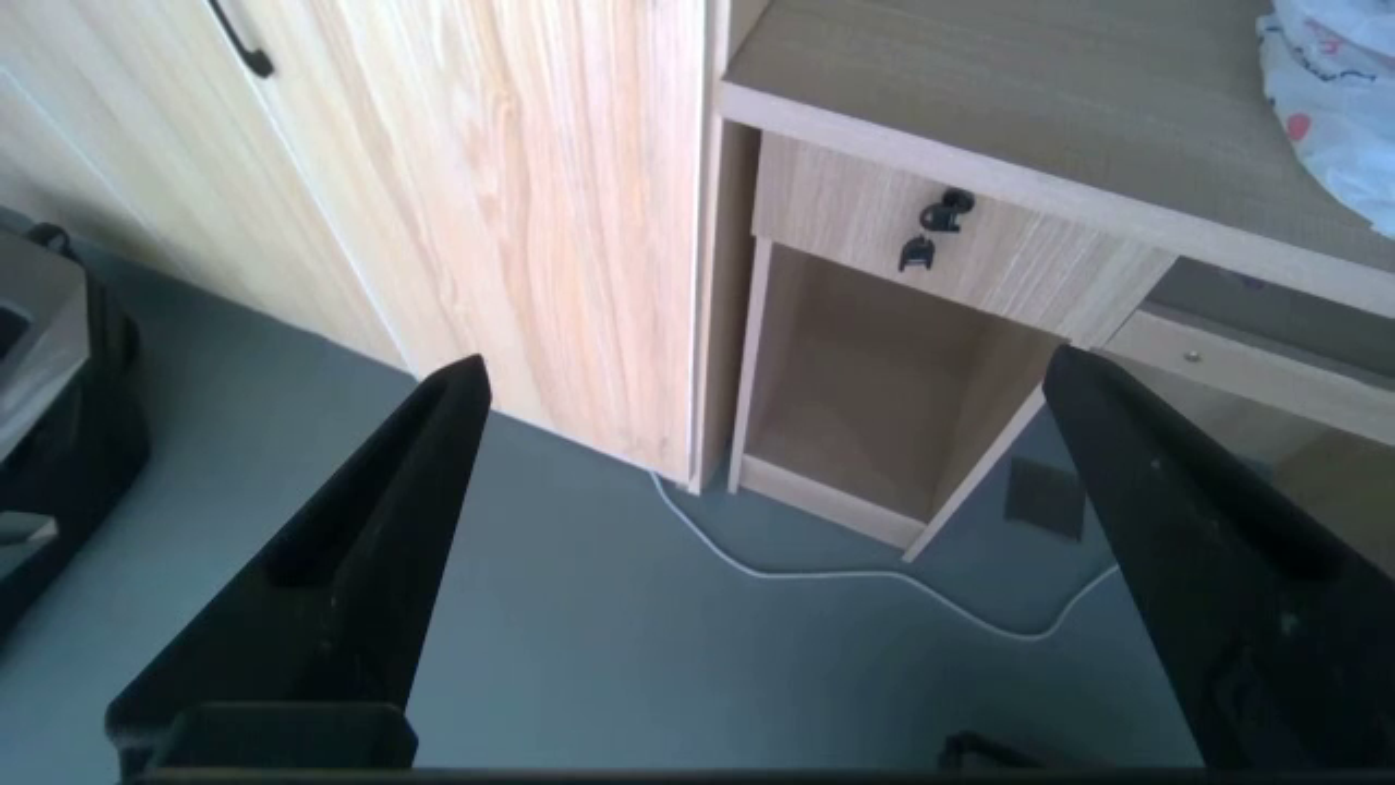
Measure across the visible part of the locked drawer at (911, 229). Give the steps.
Actual span ≈ 28.5 cm
Opposite edges: (758, 180), (1136, 302)
Span in pixels = sqrt((1136 - 758)^2 + (302 - 180)^2) = 397 px
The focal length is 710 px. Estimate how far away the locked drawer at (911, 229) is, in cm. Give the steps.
Distance from the camera = focal length * actual span / span in pixels = 710 * 28.5 / 397 = 51.0 cm
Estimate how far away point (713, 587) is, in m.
1.032
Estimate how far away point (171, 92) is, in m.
0.714
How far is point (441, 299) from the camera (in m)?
0.826
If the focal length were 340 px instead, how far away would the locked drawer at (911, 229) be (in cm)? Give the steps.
Distance from the camera = focal length * actual span / span in pixels = 340 * 28.5 / 397 = 24.4 cm
